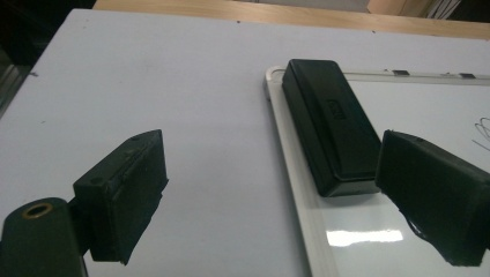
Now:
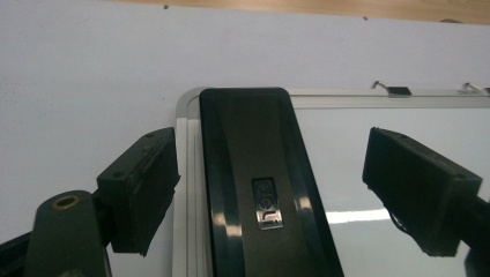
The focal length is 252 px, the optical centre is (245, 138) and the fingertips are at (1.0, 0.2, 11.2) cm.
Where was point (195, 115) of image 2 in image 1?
[277, 80]
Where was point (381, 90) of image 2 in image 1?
[390, 72]
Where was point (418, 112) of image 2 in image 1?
[415, 85]
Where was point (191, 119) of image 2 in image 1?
[275, 82]
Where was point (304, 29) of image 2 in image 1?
[333, 37]
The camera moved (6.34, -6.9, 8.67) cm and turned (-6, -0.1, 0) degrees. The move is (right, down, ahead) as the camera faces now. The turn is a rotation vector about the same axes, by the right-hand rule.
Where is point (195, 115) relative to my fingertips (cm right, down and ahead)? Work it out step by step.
Match in image 1: (277, 80)
Lens distortion: small
With the camera's turn undone = (277, 80) rotated by (6, 0.1, 0) degrees = (278, 51)
Disparity in x = 278 - 195 = 83 px
Pixels from centre = 278 - 245 = 33 px
Depth = (focal length * move right - pixels from centre * move ahead) / disparity = (252 * 6.34 - 33 * 8.67) / 83 = (1597.68 - 286.11) / 83 = 1311.57 / 83 = 15.8 cm
Right of the camera = (x - centre x) * depth / focal length = (195 - 245) * 15.8 / 252 = -3.1 cm
Down from the camera = (y - centre y) * depth / focal length = (115 - 138) * 15.8 / 252 = -1.4 cm
From the fingertips = (right, down, depth) - fingertips = (-3.1, -1.4, 15.8) - (1.0, 0.2, 11.2) = (-4.1, -1.6, 4.6) cm
Would the fingertips close on that exact spot? no
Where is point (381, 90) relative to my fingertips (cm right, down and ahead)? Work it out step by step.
Match in image 1: (390, 72)
Lens distortion: small
With the camera's turn undone = (390, 72) rotated by (6, 0.1, 0) degrees = (396, 43)
Disparity in y = 43 - 90 = -47 px
Pixels from centre = 43 - 138 = -95 px
Depth = (focal length * move down - pixels from centre * move ahead) / disparity = (252 * (-6.9) - (-95) * 8.67) / (-47) = (-1738.8 - (-823.65)) / (-47) = -915.15 / (-47) = 19.5 cm
Right of the camera: about 10.7 cm
Down from the camera: about -3.8 cm
From the fingertips = (right, down, depth) - fingertips = (10.7, -3.8, 19.5) - (1.0, 0.2, 11.2) = (9.7, -4.0, 8.3) cm
Would the fingertips close on that exact spot? no
